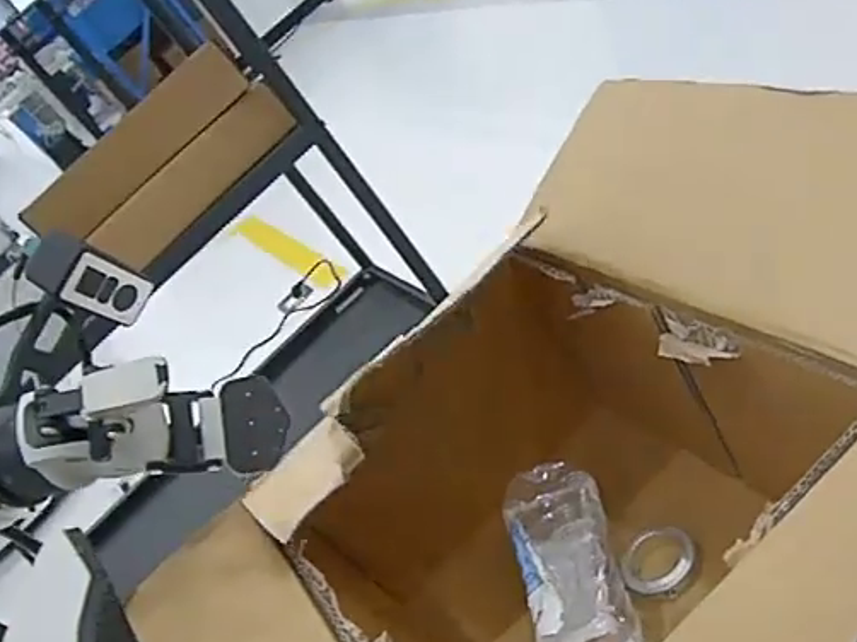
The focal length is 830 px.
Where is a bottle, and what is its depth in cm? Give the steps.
Pixel: (567, 572)
Opposite edges: (527, 598), (617, 570)
Apparent size = √((617 − 527)² + (598 − 570)²) = 94 px
True size ≈ 5.7 cm
Depth = focal length × true size ÷ apparent size = 830 × 5.7 ÷ 94 = 50.3 cm
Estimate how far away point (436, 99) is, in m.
3.083
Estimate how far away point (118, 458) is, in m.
0.435
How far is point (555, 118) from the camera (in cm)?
249.0
